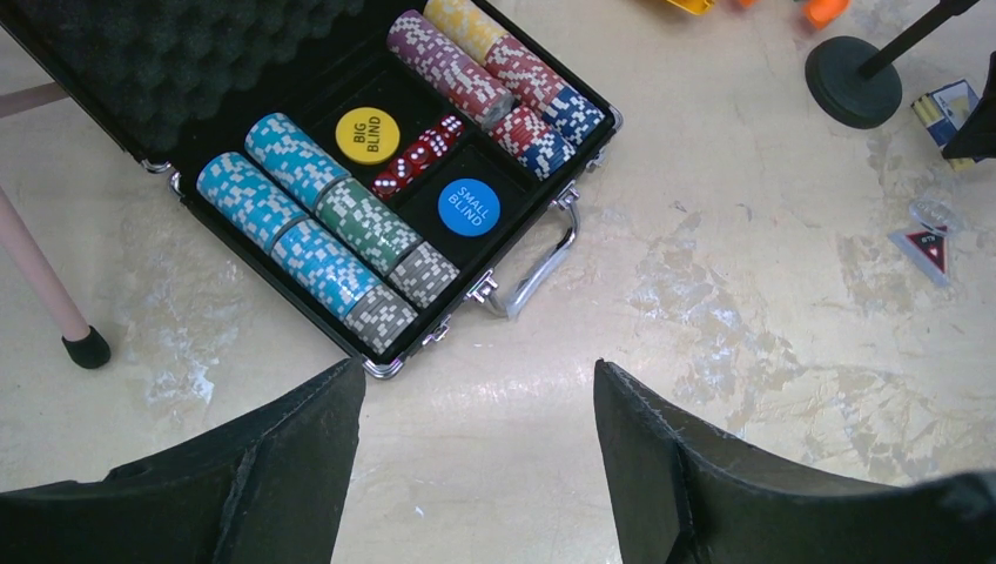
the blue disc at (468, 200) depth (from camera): 41 cm
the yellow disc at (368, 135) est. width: 5 cm
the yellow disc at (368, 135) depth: 41 cm
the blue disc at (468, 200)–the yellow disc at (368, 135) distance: 10 cm
